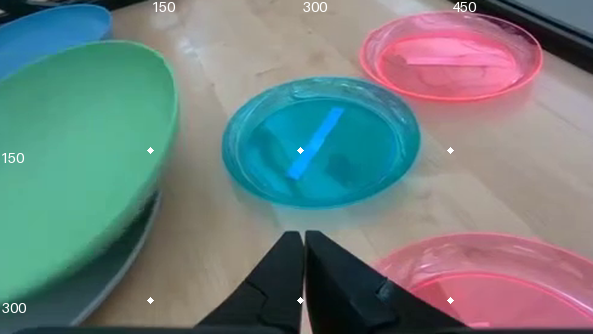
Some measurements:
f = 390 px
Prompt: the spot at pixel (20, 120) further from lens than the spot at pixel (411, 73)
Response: no

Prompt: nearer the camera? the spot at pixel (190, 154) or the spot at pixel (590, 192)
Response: spot at pixel (590, 192)

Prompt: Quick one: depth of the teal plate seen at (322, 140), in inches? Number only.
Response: 13.1

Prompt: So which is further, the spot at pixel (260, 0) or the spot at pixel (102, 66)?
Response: spot at pixel (260, 0)

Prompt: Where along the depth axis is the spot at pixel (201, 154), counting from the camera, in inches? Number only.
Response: 13.2

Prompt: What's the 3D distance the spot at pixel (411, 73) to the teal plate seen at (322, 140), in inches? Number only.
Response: 4.9

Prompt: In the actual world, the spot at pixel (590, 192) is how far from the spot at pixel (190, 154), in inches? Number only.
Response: 11.5

